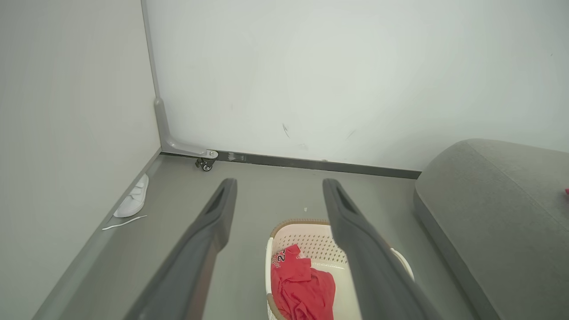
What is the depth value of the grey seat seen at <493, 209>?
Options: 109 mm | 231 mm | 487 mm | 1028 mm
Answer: 487 mm
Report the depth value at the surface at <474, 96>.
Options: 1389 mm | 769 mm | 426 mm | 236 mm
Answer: 769 mm
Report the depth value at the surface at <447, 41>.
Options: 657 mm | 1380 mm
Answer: 657 mm
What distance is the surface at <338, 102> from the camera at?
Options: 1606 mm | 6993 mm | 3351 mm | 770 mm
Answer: 770 mm
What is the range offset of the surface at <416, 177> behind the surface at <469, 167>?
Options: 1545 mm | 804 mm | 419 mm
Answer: 419 mm
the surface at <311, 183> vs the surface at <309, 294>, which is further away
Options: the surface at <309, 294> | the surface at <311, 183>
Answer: the surface at <311, 183>
